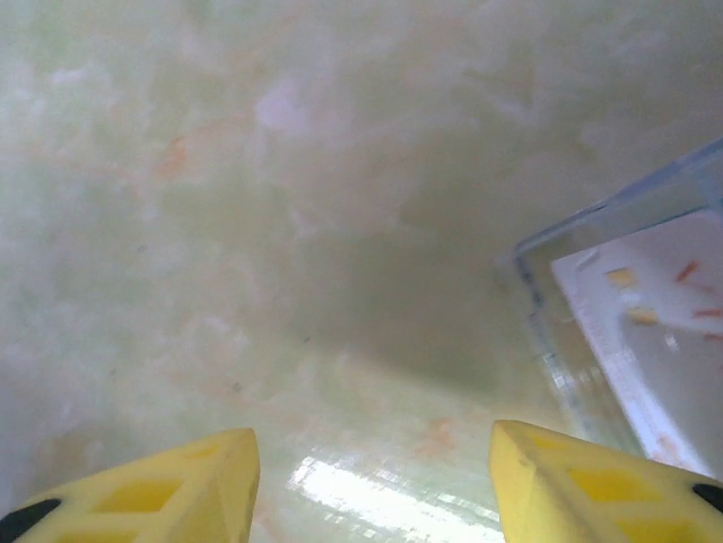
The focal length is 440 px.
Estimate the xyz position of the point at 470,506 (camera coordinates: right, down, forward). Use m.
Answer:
(0.029, 0.064, 0.120)

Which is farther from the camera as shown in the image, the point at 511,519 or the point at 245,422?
the point at 245,422

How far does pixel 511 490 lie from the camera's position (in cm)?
8.1

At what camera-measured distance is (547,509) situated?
2.56 inches

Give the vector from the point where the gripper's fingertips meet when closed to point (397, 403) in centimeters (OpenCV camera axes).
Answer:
(0.8, 0.1, 3.3)

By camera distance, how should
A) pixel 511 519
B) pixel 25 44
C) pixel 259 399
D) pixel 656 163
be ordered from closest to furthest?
1. pixel 511 519
2. pixel 656 163
3. pixel 259 399
4. pixel 25 44

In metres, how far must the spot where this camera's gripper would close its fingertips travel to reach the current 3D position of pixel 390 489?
0.044

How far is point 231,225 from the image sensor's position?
14.1 cm

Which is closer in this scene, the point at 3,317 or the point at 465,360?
the point at 465,360

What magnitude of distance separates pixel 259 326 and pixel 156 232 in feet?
0.166

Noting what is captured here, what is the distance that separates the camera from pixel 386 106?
0.124 metres

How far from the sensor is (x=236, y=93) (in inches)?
5.47

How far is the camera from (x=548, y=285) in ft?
0.368

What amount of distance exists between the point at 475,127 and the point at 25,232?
17.4 centimetres

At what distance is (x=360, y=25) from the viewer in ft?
0.411

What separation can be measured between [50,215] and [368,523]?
160mm

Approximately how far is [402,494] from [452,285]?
6.2 centimetres

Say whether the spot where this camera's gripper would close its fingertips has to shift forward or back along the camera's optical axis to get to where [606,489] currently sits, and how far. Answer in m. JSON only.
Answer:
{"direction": "back", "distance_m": 0.022}

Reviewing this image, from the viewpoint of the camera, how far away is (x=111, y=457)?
0.525 feet

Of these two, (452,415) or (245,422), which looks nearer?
(452,415)

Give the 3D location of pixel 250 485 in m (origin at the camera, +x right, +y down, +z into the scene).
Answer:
(-0.023, 0.043, 0.089)

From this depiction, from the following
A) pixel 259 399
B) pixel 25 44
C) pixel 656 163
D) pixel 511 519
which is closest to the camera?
pixel 511 519

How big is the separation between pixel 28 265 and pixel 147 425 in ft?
0.267

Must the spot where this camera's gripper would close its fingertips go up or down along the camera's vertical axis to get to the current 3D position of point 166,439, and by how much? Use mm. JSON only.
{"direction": "down", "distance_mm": 22}

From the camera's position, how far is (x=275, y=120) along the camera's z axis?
13.5 centimetres

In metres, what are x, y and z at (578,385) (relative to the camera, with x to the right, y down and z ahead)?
(0.054, 0.029, 0.111)

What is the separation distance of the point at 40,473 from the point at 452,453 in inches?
6.50
